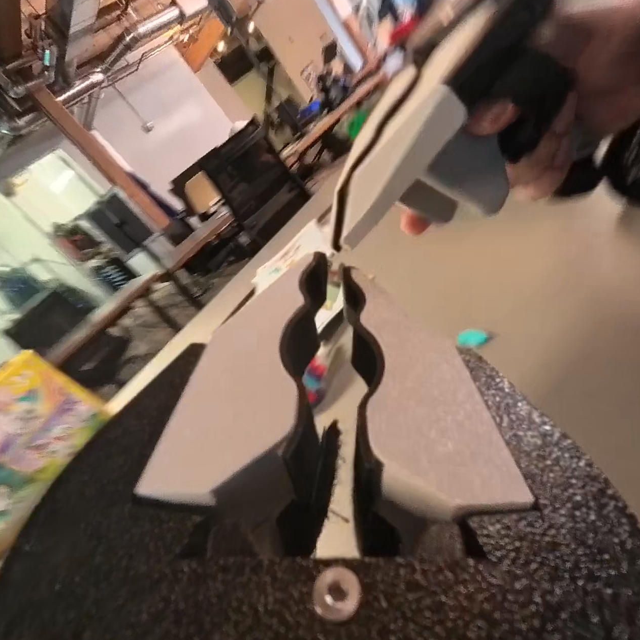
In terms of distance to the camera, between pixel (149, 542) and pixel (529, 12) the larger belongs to pixel (529, 12).
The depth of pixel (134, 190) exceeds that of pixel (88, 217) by 283 centimetres.
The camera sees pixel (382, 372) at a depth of 9 centimetres.
